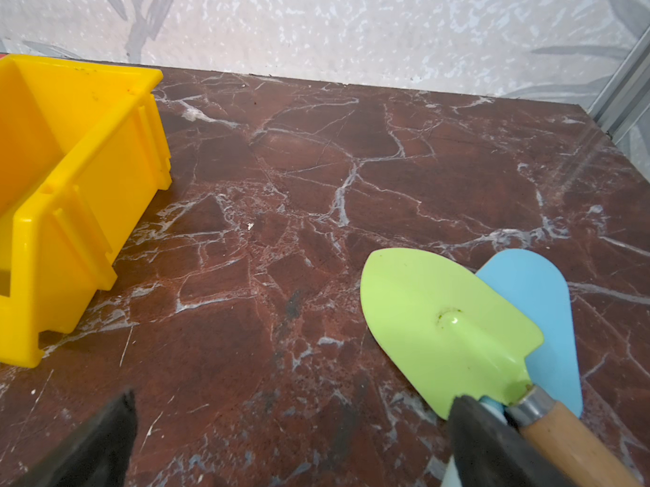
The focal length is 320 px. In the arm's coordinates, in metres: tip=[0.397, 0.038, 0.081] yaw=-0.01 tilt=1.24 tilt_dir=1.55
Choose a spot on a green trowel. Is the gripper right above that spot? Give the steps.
Green trowel: pixel (449, 320)
Going straight down, the gripper lands at: (280, 464)
Error right in the picture ≈ 0.092 m
Error up in the picture ≈ 0.058 m
Picture right, in the arm's axes = (cos(yaw), sin(yaw)) = (cos(-0.01), sin(-0.01)) = (1.000, -0.010)
Picture up, in the arm's axes = (-sin(yaw), cos(yaw)) = (0.010, 1.000)
Move = error right · picture right + error up · picture up = 0.092 · (1.000, -0.010) + 0.058 · (0.010, 1.000) = (0.093, 0.057) m
Goal = tip + move = (0.397, 0.038) + (0.093, 0.057) = (0.490, 0.095) m
Length of the move = √(0.093² + 0.057²) = 0.109 m
Lined up (within 0.02 m)? 0.109 ≥ 0.02, so no
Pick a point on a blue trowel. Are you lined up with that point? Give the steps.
Blue trowel: pixel (542, 295)
Going straight down, the gripper lands at: (280, 464)
Error right in the picture ≈ 0.150 m
Error up in the picture ≈ 0.071 m
Picture right, in the arm's axes = (cos(yaw), sin(yaw)) = (cos(-0.01), sin(-0.01)) = (1.000, -0.010)
Picture up, in the arm's axes = (-sin(yaw), cos(yaw)) = (0.010, 1.000)
Move = error right · picture right + error up · picture up = 0.150 · (1.000, -0.010) + 0.071 · (0.010, 1.000) = (0.151, 0.069) m
Goal = tip + move = (0.397, 0.038) + (0.151, 0.069) = (0.548, 0.107) m
Length of the move = √(0.151² + 0.069²) = 0.166 m
Lined up (within 0.02 m)? 0.166 ≥ 0.02, so no
